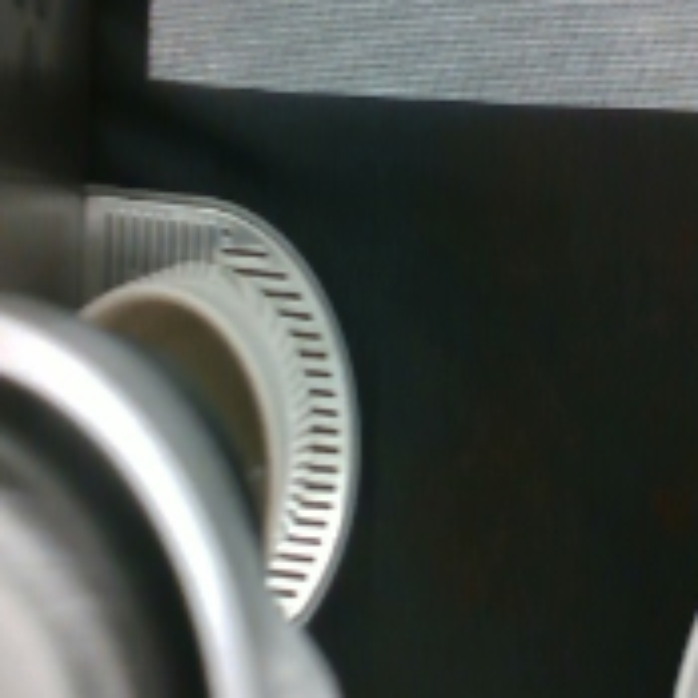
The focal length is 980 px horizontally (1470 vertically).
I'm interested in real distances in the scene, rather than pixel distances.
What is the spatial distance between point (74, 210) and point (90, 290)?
27 mm

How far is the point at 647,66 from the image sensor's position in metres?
0.454

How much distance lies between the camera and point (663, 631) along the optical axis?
0.467m

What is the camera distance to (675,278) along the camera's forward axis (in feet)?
1.501

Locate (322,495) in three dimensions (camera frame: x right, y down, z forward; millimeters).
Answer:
(-12, 44, 447)

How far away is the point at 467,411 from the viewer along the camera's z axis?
1.528ft

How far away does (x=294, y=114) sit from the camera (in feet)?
1.510

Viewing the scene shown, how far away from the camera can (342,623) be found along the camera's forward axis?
473 mm

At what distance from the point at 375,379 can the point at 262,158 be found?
0.284 ft

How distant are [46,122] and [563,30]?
229 millimetres

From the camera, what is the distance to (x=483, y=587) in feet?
1.543

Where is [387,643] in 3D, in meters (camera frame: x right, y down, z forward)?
(0.018, 0.095, 0.473)

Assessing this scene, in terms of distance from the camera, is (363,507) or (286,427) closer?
(286,427)

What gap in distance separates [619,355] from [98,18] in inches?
10.34

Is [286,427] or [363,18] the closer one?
[286,427]

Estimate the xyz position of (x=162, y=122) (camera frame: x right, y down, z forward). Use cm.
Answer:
(-8.6, -7.0, 46.1)

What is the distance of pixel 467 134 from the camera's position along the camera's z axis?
0.459 metres

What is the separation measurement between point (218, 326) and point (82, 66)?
0.130m

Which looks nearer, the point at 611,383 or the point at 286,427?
the point at 286,427

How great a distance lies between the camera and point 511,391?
1.523 feet

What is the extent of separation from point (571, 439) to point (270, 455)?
0.559 ft
